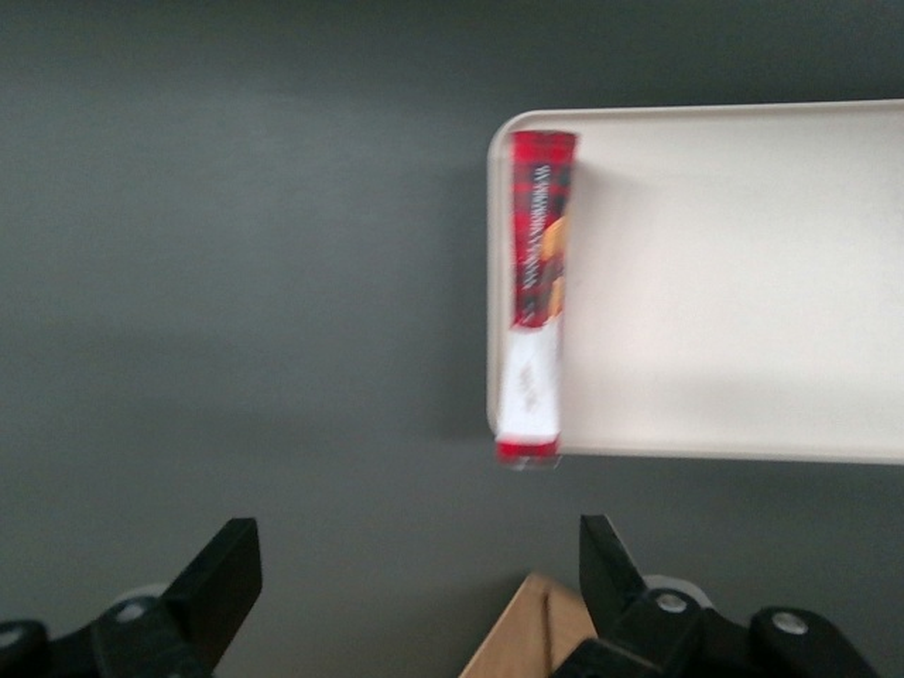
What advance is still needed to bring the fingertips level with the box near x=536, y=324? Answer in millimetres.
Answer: 189 mm more.
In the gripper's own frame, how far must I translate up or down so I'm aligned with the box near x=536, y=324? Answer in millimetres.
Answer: You'd move 35 mm up.
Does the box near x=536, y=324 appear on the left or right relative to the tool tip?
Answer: Easy: right.
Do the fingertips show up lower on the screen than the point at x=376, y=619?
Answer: No.
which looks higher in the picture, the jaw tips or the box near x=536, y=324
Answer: The box near x=536, y=324 is higher in the picture.
